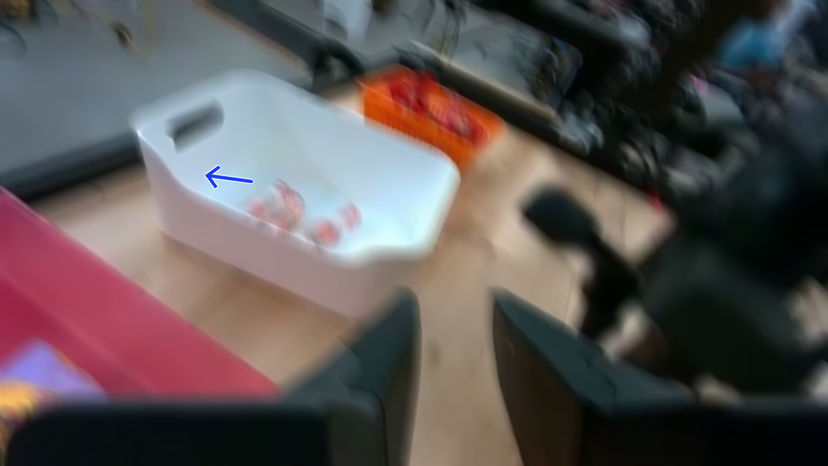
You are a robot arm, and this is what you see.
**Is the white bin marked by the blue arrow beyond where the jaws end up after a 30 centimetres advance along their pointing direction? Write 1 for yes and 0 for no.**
0

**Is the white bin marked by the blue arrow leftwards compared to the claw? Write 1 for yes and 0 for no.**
1

